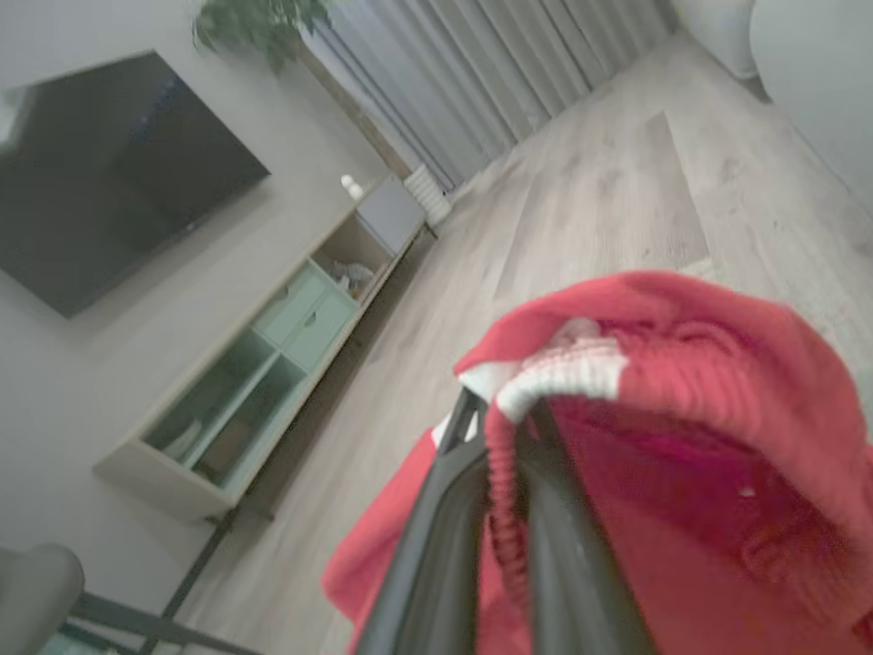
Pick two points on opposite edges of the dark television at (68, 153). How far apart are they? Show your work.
True span ~ 73.8 cm
Edges: (23, 89), (145, 260)
Span in pixels = sqrt((145 - 23)**2 + (260 - 89)**2) = 210 px
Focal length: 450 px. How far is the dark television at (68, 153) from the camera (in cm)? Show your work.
Distance from the camera = focal length * true span / span in pixels = 450 * 73.8 / 210 = 158.1 cm
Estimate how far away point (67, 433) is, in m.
1.396
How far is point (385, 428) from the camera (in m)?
1.457
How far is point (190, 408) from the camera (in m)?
1.649
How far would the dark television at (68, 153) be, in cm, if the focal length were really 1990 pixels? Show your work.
Distance from the camera = focal length * true span / span in pixels = 1990 * 73.8 / 210 = 699.3 cm
